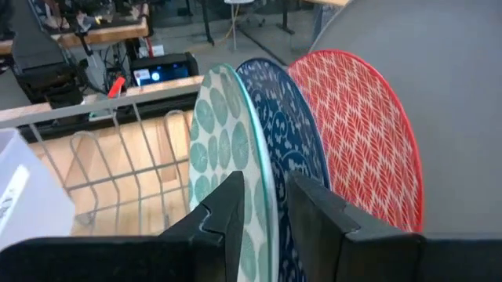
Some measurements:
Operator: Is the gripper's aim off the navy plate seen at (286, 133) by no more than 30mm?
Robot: Yes.
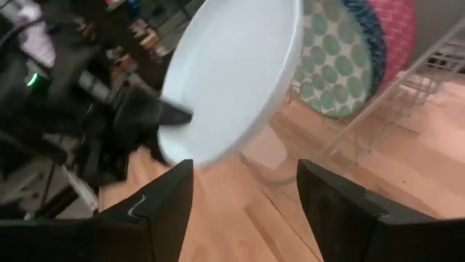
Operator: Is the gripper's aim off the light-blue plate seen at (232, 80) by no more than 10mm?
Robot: No.
